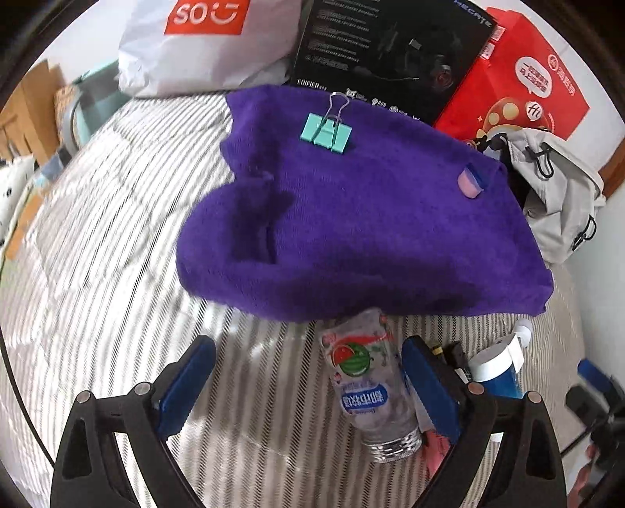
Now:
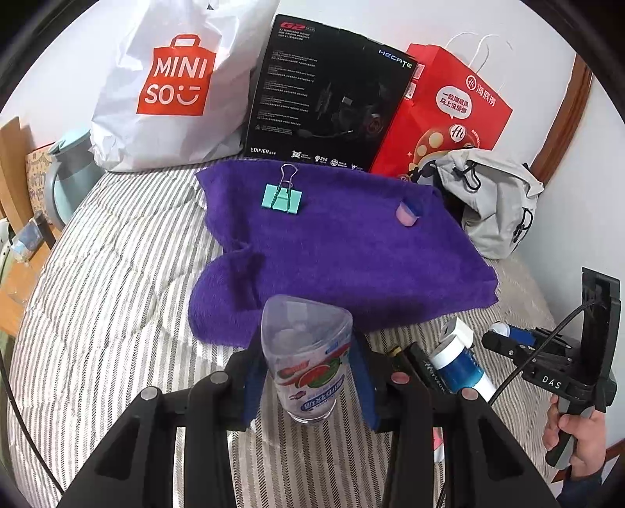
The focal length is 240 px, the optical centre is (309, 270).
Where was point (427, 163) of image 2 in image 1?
[497, 134]
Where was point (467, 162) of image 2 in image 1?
[542, 145]
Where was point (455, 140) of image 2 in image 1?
[530, 118]
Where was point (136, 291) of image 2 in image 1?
[129, 223]
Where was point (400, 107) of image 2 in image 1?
[475, 65]
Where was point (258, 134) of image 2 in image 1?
[307, 65]
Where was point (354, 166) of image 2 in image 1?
[415, 118]
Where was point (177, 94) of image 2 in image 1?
[210, 12]
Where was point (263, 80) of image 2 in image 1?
[318, 8]
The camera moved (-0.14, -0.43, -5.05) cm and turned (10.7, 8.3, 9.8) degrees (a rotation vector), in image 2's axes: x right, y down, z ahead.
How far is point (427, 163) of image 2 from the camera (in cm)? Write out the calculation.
In image 1: (497, 134)
Lens distortion: too large to triangulate
Depth by eye ≈ 33.8 cm
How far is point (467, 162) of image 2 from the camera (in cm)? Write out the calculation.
In image 1: (542, 145)
Lens distortion: too large to triangulate
Depth by eye ≈ 28.1 cm
